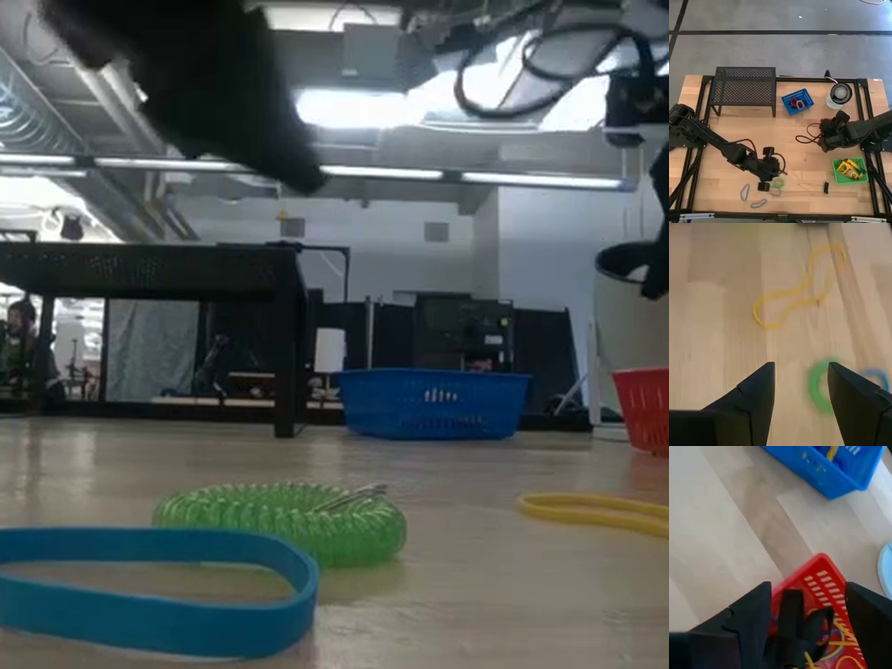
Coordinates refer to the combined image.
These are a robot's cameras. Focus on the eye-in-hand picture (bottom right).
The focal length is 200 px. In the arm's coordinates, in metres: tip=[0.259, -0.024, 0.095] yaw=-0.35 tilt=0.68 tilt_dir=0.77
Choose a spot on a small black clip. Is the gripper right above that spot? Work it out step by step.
Small black clip: pixel (796, 625)
Going straight down, the gripper lands at: (765, 598)
Error right in the image ≈ 0.022 m
Error up in the image ≈ -0.026 m
Image right, in the arm's axes = (cos(yaw), sin(yaw)) = (cos(-0.35), sin(-0.35)) = (0.939, -0.343)
Image up, in the arm's axes = (-sin(yaw), cos(yaw)) = (0.343, 0.939)
Move = error right · image right + error up · image up = 0.022 · (0.939, -0.343) + (-0.026) · (0.343, 0.939) = (0.012, -0.032) m
Goal = tip + move = (0.259, -0.024) + (0.012, -0.032) = (0.271, -0.056) m
Length of the move = √(0.012² + (-0.032)²) = 0.034 m
Lined up (within 0.02 m)? 0.034 ≥ 0.02, so no
